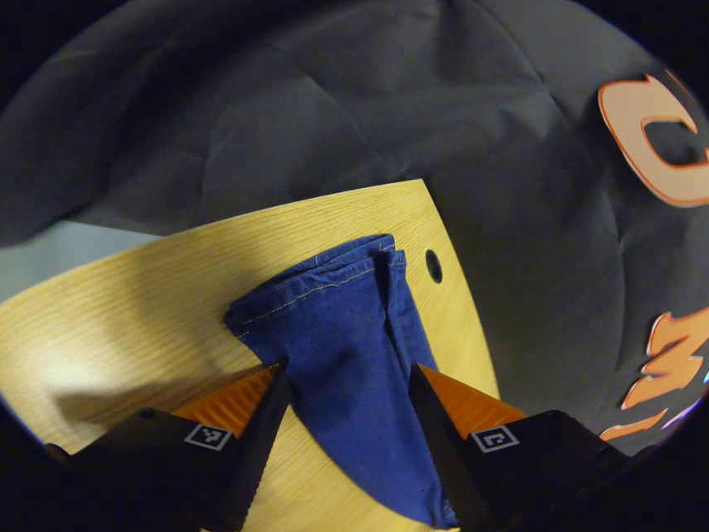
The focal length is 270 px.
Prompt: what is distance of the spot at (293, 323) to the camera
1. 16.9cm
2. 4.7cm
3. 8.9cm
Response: 1

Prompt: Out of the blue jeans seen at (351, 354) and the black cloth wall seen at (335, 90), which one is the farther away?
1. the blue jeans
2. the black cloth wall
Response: 2

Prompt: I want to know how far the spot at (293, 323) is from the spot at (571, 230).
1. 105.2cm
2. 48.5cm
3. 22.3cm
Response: 2

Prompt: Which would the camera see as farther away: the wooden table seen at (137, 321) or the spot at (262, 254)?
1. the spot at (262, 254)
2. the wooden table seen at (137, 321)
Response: 1

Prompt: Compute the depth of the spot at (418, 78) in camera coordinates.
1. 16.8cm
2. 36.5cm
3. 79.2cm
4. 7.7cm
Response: 2

